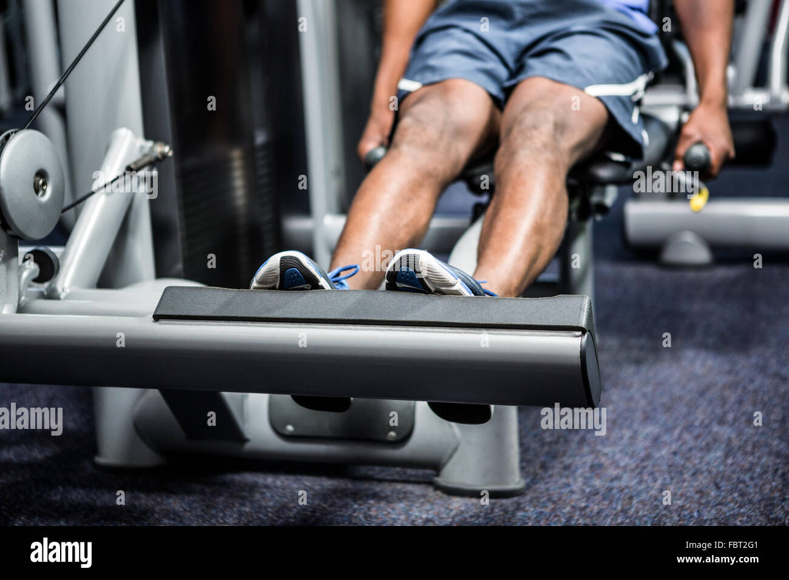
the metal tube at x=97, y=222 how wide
0.07 m, roughly.

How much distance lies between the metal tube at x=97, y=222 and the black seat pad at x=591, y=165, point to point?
Best guess: 0.90 m.

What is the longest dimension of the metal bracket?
I'd guess 0.25 m.

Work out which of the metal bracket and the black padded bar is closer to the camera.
Closer: the black padded bar

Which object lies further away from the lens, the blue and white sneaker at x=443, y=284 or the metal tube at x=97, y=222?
It would be the metal tube.

